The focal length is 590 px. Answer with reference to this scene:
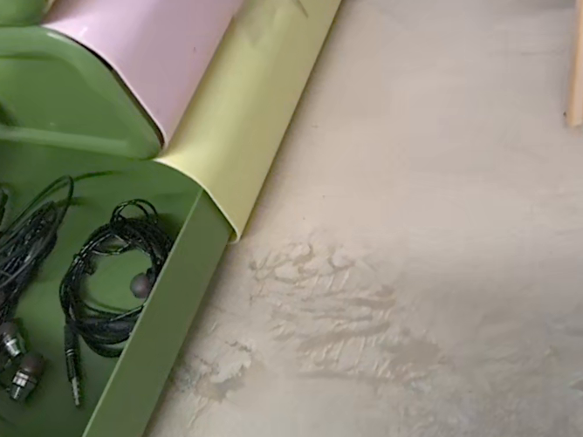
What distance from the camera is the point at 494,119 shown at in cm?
30.1

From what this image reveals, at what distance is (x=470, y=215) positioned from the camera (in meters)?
0.279

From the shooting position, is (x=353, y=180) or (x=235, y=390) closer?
(x=235, y=390)

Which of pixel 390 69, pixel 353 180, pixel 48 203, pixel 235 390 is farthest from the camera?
pixel 48 203

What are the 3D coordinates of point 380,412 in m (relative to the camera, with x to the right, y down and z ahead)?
(0.034, 0.071, 0.249)

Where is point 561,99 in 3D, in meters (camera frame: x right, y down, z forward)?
(0.128, -0.055, 0.294)

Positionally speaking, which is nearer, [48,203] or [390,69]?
[390,69]

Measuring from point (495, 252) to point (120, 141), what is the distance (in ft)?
0.549

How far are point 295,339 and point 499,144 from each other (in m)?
0.131

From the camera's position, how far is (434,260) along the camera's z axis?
27.5 centimetres

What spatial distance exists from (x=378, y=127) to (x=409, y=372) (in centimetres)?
12.5

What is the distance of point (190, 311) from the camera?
0.905 ft

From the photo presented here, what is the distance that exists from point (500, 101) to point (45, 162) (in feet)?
0.957

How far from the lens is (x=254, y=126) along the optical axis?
0.288 metres

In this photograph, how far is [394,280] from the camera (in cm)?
27.6

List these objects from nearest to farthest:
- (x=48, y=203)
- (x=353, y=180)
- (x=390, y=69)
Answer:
(x=353, y=180), (x=390, y=69), (x=48, y=203)

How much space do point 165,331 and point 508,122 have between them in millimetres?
188

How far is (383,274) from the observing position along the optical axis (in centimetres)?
27.9

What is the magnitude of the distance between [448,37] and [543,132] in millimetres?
82

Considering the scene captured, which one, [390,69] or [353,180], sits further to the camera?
[390,69]

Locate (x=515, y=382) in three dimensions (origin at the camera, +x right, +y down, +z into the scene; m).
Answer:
(0.083, 0.056, 0.239)

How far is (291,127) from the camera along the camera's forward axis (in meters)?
0.345

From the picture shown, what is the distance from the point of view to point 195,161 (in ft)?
0.848
